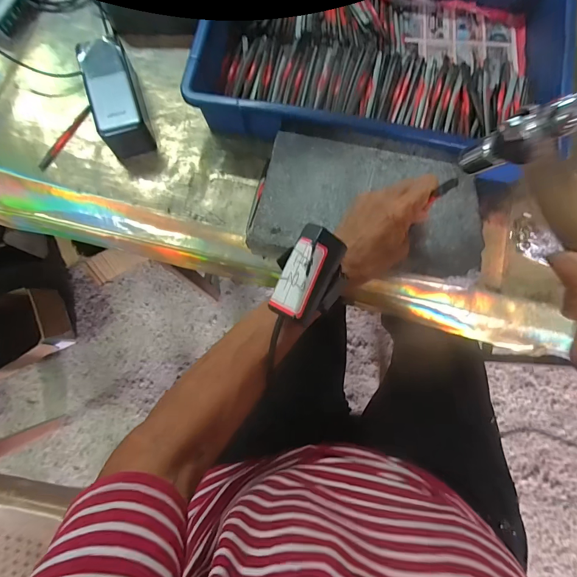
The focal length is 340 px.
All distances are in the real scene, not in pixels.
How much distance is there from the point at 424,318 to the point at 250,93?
363 millimetres

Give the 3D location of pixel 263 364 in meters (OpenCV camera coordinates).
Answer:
(-0.020, 0.061, 0.269)

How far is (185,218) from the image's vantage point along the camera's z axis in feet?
1.37

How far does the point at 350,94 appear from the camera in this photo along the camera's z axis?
15.98 inches

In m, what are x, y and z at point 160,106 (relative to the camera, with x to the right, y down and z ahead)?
(-0.167, -0.238, 0.443)

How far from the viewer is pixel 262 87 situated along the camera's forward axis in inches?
16.44

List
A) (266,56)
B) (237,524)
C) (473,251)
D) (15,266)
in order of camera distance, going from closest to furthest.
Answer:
(237,524), (473,251), (266,56), (15,266)

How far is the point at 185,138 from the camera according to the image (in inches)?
17.24

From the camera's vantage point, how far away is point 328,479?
28.6 centimetres

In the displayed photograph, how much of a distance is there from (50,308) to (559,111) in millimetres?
958

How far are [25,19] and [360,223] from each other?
0.55 meters

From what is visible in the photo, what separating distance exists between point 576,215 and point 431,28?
0.43m

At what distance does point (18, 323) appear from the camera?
0.77 metres

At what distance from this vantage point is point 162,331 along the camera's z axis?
0.92m

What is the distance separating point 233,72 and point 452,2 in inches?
12.85

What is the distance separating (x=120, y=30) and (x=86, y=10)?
0.04 m

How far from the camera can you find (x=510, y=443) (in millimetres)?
897

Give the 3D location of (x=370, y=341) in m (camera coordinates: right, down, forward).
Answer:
(0.226, 0.145, 0.931)

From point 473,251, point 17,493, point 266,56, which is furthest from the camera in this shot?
point 17,493

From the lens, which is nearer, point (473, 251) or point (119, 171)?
point (473, 251)

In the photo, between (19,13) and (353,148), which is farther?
(19,13)

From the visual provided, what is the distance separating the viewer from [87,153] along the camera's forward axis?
425 mm
